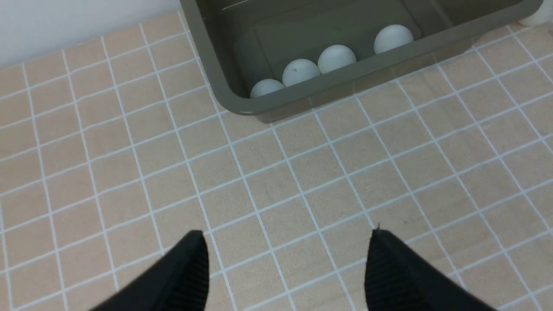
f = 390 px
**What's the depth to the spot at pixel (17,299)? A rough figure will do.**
35 centimetres

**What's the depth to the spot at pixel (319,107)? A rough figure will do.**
41 centimetres

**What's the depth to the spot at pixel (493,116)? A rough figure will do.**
40 centimetres

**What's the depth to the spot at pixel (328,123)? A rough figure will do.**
40 centimetres

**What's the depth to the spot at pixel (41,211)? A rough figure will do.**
39 centimetres

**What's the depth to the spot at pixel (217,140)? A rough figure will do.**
40 centimetres

